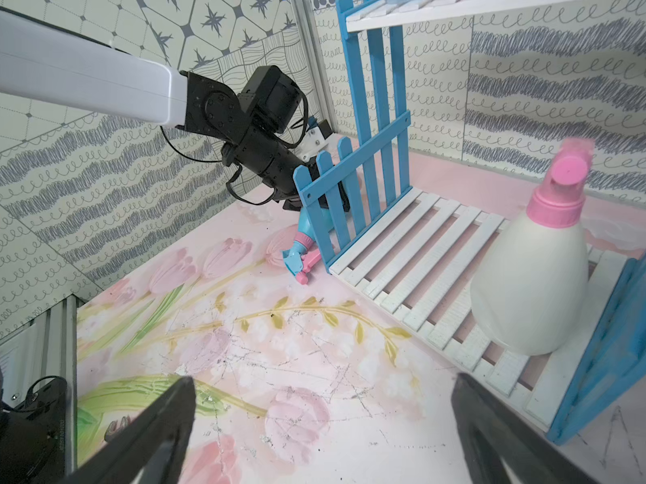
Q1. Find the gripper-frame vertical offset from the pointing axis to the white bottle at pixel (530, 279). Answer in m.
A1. Down: 0.035m.

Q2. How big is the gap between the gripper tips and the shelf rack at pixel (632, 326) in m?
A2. Approximately 0.181m.

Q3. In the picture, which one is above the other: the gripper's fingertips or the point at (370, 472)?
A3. The gripper's fingertips.

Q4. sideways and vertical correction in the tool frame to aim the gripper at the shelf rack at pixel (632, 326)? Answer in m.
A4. Right: 0.172m, down: 0.021m.

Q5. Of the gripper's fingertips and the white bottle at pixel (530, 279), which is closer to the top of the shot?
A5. The white bottle at pixel (530, 279).

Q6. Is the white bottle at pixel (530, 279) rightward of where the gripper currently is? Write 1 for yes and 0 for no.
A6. 1

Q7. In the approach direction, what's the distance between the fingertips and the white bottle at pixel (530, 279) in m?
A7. Approximately 0.113m.

